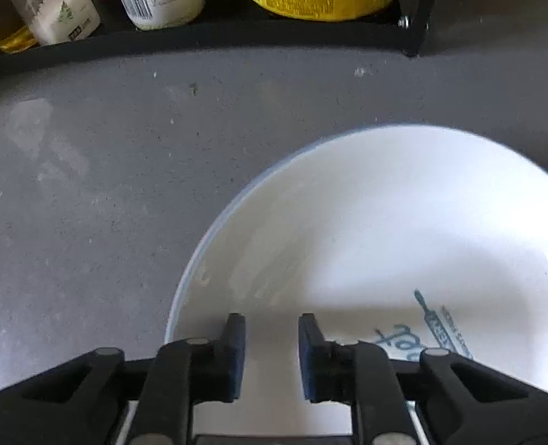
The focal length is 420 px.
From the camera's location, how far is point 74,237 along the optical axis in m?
0.206

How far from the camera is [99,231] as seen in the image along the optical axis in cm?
20.6

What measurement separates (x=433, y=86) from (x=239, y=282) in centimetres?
16.3

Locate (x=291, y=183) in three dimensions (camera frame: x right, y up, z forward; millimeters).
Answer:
(7, 16, 165)

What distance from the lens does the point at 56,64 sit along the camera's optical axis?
0.244m

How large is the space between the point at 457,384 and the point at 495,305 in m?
0.120

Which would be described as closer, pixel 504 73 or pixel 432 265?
pixel 432 265

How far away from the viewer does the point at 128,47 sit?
0.235 metres

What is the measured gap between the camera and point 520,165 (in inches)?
6.37

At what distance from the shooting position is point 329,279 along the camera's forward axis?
0.568 ft

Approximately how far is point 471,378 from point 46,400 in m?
0.092

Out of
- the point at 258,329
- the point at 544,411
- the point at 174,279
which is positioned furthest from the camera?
the point at 174,279

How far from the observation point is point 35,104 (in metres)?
0.237

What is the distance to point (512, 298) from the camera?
0.173 m

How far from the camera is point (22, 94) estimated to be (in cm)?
24.1

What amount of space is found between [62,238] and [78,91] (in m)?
0.099

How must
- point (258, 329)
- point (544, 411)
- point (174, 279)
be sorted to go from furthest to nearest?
1. point (174, 279)
2. point (258, 329)
3. point (544, 411)

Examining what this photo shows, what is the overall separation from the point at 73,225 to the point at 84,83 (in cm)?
9.8

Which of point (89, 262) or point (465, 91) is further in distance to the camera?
point (465, 91)

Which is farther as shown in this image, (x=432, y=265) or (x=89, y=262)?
(x=89, y=262)

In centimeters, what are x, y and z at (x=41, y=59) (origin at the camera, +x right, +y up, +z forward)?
(-15.8, 11.2, 23.6)

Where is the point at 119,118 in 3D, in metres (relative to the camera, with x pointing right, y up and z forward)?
(-0.091, 0.062, 0.228)

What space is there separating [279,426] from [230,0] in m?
0.241
